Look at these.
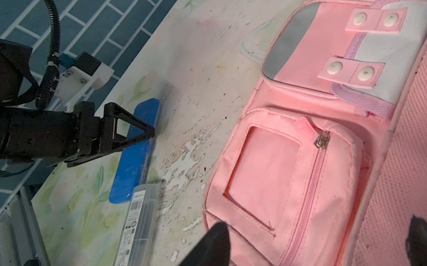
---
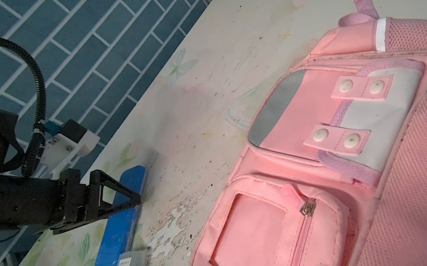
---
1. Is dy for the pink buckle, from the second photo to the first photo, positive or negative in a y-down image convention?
Negative.
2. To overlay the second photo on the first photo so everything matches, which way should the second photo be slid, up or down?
Up.
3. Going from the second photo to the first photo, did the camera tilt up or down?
Down.
